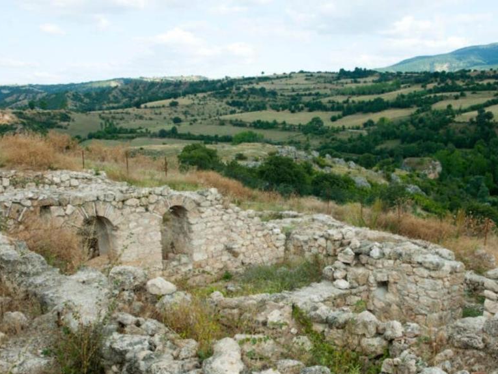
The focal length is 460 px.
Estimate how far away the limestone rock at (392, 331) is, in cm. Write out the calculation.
Edge pixels: (384, 330), (403, 330)
Actual size ≈ 20.4 cm
Size in the image = 403 - 384 = 19 px
Distance from the camera = focal length * actual size / size in the image = 460 * 20.4 / 19 = 493.9 cm
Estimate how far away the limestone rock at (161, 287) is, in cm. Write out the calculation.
Edge pixels: (146, 290), (175, 285)
Actual size ≈ 36.1 cm
Size in the image = sqrt((175 - 146)^2 + (290 - 285)^2) = 29 px
Distance from the camera = focal length * actual size / size in the image = 460 * 36.1 / 29 = 572.6 cm
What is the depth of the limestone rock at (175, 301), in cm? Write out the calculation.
Edge pixels: (155, 307), (191, 295)
Actual size ≈ 40.9 cm
Size in the image = sqrt((191 - 155)^2 + (307 - 295)^2) = 38 px
Distance from the camera = focal length * actual size / size in the image = 460 * 40.9 / 38 = 495.1 cm
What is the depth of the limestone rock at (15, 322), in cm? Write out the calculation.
Edge pixels: (2, 320), (28, 320)
Actual size ≈ 25.4 cm
Size in the image = 28 - 2 = 26 px
Distance from the camera = focal length * actual size / size in the image = 460 * 25.4 / 26 = 449.4 cm
